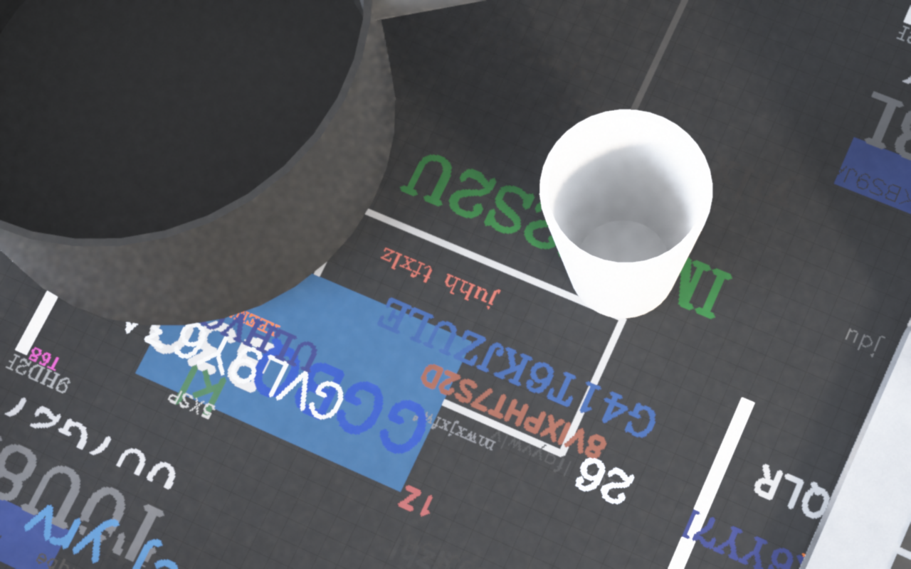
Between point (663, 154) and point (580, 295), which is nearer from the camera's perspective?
point (663, 154)

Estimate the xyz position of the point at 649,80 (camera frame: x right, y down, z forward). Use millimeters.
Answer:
(86, -90, 823)

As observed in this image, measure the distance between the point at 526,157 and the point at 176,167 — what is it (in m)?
0.154

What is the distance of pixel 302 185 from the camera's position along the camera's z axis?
0.721m

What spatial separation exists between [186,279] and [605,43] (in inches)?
8.68

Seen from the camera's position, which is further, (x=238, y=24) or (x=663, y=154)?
(x=238, y=24)

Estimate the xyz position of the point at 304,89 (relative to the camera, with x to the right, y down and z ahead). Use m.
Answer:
(-0.067, -0.087, 0.830)

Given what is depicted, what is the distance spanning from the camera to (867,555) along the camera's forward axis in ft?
2.433

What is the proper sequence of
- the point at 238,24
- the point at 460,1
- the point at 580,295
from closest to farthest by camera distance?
1. the point at 460,1
2. the point at 580,295
3. the point at 238,24

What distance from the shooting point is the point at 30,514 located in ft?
2.572

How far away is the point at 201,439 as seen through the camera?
31.04 inches

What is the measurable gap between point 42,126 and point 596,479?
0.293 m

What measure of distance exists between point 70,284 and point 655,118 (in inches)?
9.72

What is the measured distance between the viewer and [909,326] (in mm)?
770

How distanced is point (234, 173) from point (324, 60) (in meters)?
0.066

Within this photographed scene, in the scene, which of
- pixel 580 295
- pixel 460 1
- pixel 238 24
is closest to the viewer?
pixel 460 1

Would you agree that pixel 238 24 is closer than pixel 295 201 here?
No

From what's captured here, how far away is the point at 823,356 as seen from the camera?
78.0 cm

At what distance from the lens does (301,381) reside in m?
0.793

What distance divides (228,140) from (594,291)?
185mm

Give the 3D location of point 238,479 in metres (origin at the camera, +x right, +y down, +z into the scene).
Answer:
(-0.091, 0.082, 0.782)

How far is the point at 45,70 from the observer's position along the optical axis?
84.2 centimetres

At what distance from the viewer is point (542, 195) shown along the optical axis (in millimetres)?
710
